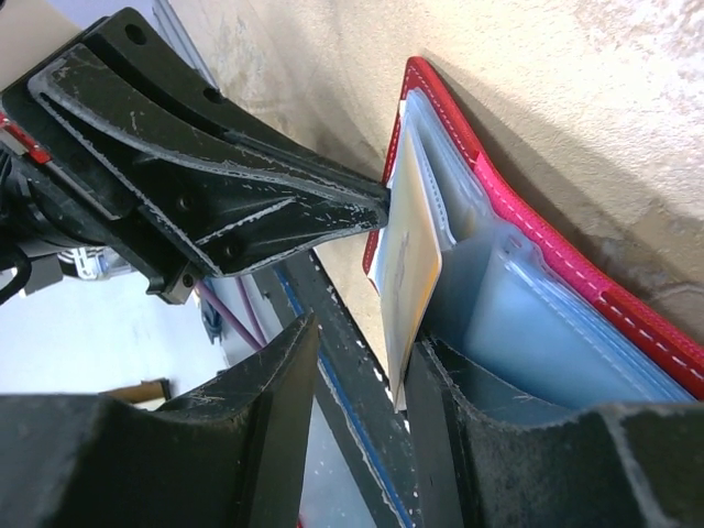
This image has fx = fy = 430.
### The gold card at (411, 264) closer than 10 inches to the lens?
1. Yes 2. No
1

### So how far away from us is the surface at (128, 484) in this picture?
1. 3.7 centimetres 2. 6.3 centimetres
1

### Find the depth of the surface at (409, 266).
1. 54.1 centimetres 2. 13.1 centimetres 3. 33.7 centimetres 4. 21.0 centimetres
2

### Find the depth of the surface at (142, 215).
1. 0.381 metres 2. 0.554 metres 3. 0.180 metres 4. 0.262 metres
3

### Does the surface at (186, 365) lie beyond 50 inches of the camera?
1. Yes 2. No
1

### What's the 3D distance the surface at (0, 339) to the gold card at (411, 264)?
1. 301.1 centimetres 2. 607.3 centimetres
1

